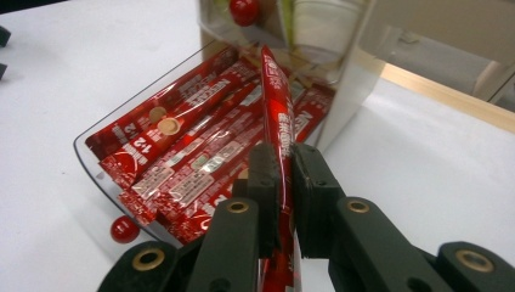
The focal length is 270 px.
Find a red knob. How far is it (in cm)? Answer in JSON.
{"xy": [124, 230], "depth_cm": 15.8}
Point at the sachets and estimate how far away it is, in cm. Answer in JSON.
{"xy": [184, 151], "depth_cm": 18.0}
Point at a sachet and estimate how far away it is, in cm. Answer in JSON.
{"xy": [276, 116], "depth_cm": 12.2}
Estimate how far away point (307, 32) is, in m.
0.155
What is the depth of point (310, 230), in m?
0.077
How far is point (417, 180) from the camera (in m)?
0.253
